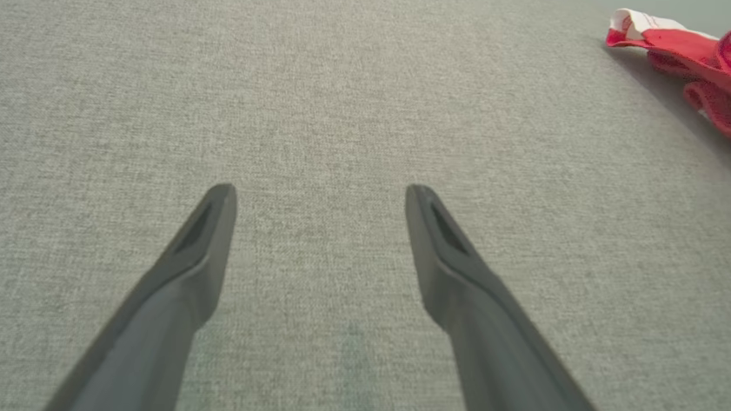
Is the spot at pixel (328, 84) or is the spot at pixel (0, 331) the farther one from the camera? Answer in a sentence.
My answer is the spot at pixel (328, 84).
Is the spot at pixel (563, 137) or is the spot at pixel (350, 188) the farther one from the camera? Answer in a sentence.
My answer is the spot at pixel (563, 137).
Is the spot at pixel (142, 252) or is the spot at pixel (585, 318) the farther one from the camera? Answer in a sentence.
My answer is the spot at pixel (585, 318).
how far between the spot at pixel (328, 84) and the spot at pixel (585, 318)
Answer in a sentence.
They're about 148 millimetres apart.
depth of the spot at pixel (171, 80)
Answer in a sentence.
I'd estimate 185 millimetres.
